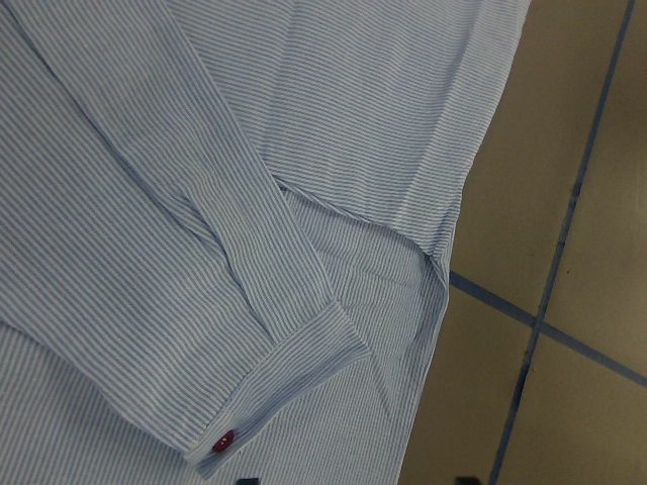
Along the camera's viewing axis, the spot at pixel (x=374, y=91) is 30 centimeters out.
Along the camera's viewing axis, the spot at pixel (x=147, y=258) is 23 centimeters out.
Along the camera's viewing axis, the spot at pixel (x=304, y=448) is 29 centimeters out.
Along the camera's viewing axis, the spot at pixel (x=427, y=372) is 33 centimeters out.
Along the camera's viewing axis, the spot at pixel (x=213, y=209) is 24 centimeters out.
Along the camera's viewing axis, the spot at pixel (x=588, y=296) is 45 centimeters out.
